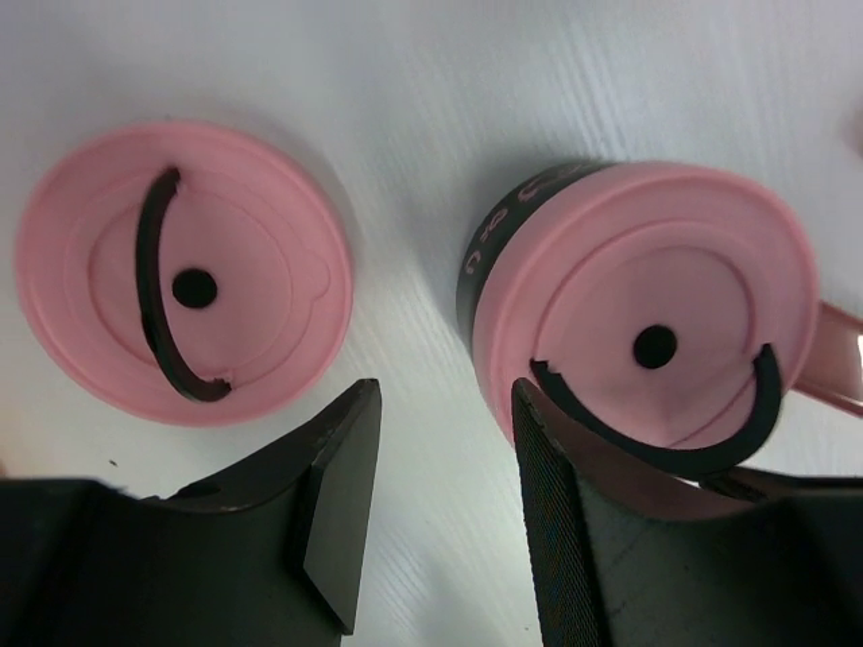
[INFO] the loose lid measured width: 120 mm.
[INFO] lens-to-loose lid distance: 208 mm.
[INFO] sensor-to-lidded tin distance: 168 mm.
